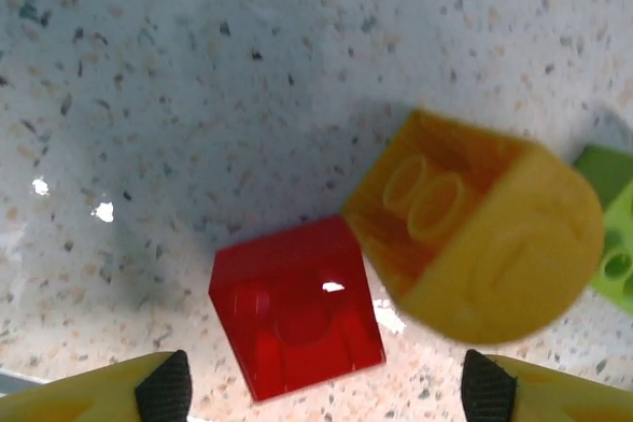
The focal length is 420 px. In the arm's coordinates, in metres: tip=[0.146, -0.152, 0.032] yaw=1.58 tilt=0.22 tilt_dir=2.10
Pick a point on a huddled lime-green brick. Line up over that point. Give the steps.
Huddled lime-green brick: pixel (628, 183)
Where the gripper would land: (325, 371)
Error right in the picture ≈ 0.071 m
Error up in the picture ≈ 0.038 m
Picture right, in the arm's axes = (cos(yaw), sin(yaw)) = (cos(1.58), sin(1.58)) = (-0.009, 1.000)
Picture up, in the arm's axes = (-sin(yaw), cos(yaw)) = (-1.000, -0.009)
Move = error right * picture right + error up * picture up = 0.071 * (-0.009, 1.000) + 0.038 * (-1.000, -0.009) = (-0.039, 0.071) m
New position = tip + move = (0.146, -0.152) + (-0.039, 0.071) = (0.107, -0.081) m
Distance to move = sqrt((-0.039)^2 + 0.071^2) = 0.081 m
Lined up before the move (within 0.02 m)? 0.081 >= 0.02, so no
